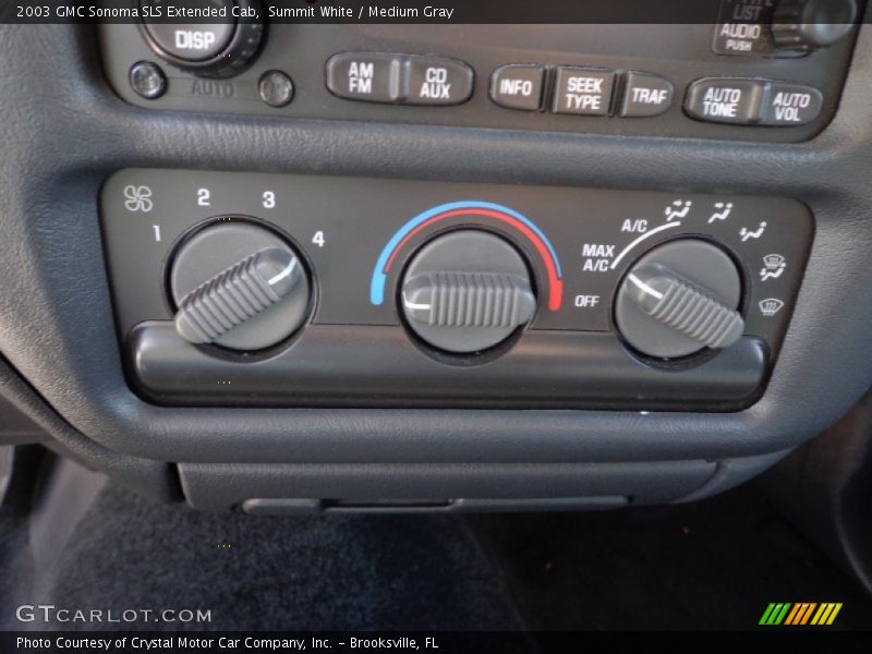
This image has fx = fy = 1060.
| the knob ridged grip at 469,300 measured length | 38 millimetres |
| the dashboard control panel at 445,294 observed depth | 304 millimetres |
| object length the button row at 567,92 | 135 millimetres |
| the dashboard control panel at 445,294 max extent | 203 millimetres |
